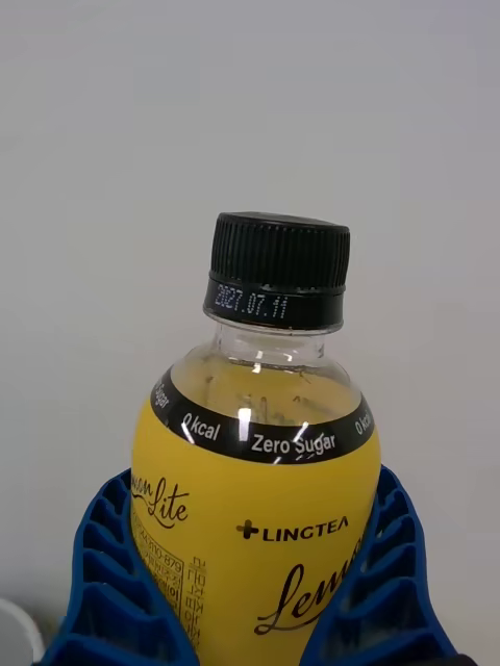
Camera distance of the spot at pixel 39,251 (inches)?

Approx. 9.8 inches.

What depth does the camera see the spot at pixel 99,443 at (inches)?

Approx. 10.4 inches.

How far does the spot at pixel 58,225 lie from the point of view of this shot (inches)?

Approx. 9.6 inches.

What distance is the spot at pixel 94,218 from the camera at (inches)?

Approx. 9.5 inches.

What is the depth value of the spot at pixel 350,164 (inches)?

Approx. 9.1 inches.

distance the spot at pixel 99,443 and the spot at pixel 356,46
I need it in inches.

Approx. 11.2 inches.

how far away is the spot at pixel 356,46 from the camera in this shot
I need it in inches.

Approx. 8.9 inches.

How far off is the spot at pixel 157,122 from whoever took this picture (inches)?

Approx. 9.2 inches.

